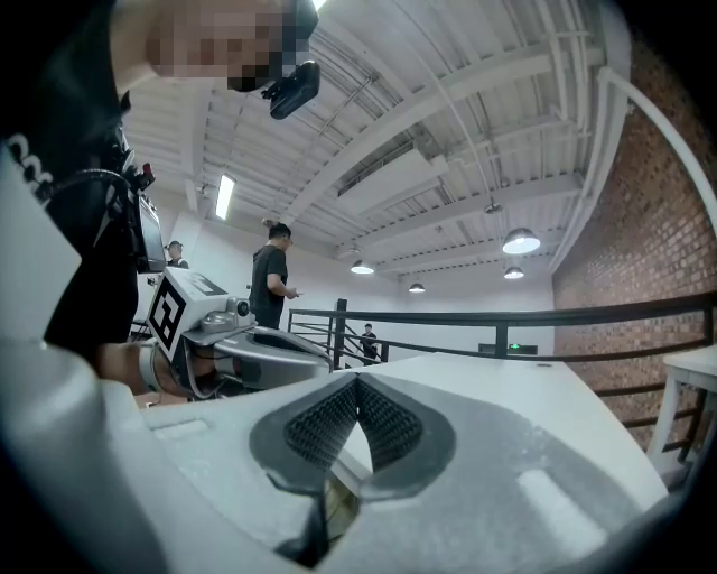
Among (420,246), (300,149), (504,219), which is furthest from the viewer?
(420,246)

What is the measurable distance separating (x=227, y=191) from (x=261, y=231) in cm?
179.8

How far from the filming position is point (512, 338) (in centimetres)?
391.6

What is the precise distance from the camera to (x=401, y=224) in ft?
10.79

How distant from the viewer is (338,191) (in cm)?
257.6

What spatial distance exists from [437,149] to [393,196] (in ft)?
3.11

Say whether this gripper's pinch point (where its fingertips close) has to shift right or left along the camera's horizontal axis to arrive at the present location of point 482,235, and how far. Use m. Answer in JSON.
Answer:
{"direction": "right", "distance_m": 2.827}

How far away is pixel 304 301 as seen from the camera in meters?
4.00

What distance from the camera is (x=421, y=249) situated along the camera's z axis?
4.37 m

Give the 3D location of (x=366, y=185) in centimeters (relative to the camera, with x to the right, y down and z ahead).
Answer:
(8.1, -141.8, 214.5)

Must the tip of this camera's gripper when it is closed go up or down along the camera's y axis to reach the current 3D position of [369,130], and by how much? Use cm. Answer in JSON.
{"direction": "up", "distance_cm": 175.5}

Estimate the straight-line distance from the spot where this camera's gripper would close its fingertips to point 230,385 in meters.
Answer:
0.13

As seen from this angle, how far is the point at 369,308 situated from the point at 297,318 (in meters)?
2.24

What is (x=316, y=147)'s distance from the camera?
1.78 meters

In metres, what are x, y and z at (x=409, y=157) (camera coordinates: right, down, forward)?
(0.550, -1.480, 1.612)

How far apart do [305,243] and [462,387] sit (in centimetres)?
438.4

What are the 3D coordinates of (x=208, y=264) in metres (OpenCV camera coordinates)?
(-3.127, -0.483, 2.774)

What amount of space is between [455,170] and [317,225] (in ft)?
9.56

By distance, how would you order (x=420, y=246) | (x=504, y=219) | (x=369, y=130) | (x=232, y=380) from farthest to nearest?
(x=420, y=246), (x=504, y=219), (x=369, y=130), (x=232, y=380)

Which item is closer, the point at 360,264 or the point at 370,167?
the point at 370,167

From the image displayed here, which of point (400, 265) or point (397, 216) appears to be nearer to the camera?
point (397, 216)

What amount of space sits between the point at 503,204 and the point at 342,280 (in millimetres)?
3988

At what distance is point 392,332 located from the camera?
209.98 inches

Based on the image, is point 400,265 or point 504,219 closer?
point 504,219

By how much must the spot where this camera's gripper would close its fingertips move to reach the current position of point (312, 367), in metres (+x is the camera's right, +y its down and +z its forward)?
(-0.033, 0.011, 0.020)

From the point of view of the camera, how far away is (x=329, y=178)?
6.850ft

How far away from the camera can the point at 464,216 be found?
2514mm
